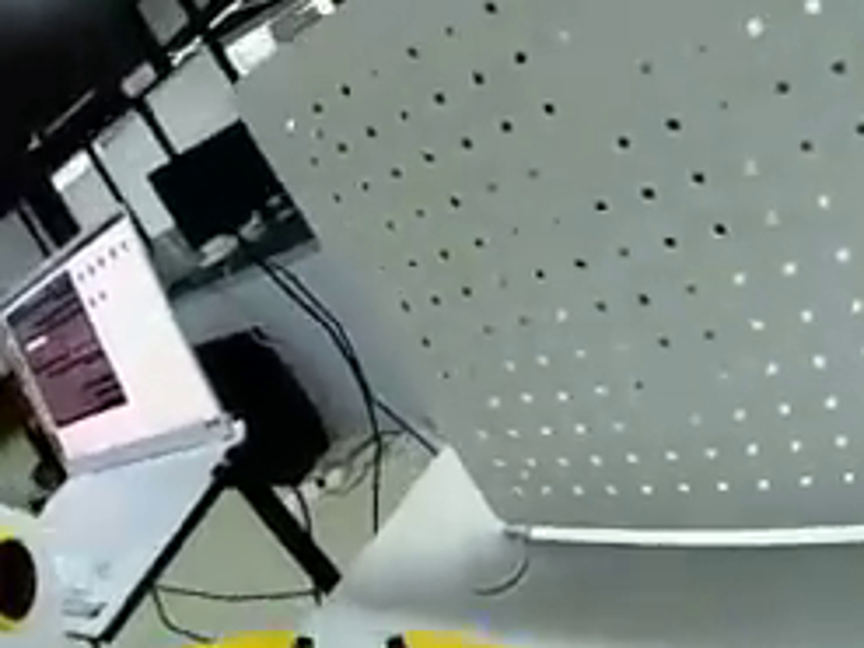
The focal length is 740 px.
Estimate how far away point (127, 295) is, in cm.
72.1
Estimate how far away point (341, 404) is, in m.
2.790
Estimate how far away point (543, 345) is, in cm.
40.1
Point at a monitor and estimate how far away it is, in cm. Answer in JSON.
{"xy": [110, 373], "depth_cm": 78.3}
